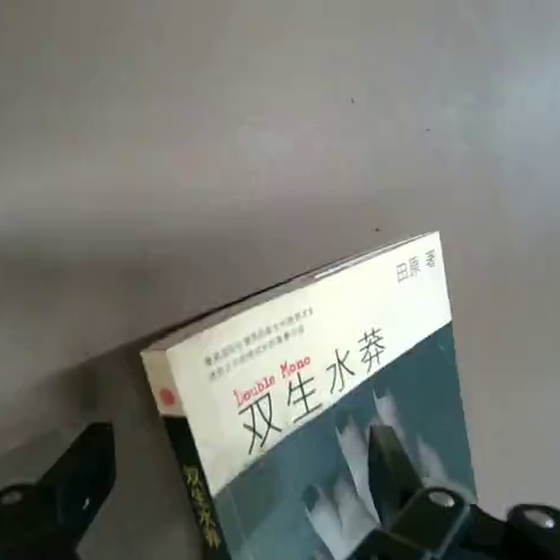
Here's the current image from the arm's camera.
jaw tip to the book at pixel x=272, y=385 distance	1.9 centimetres
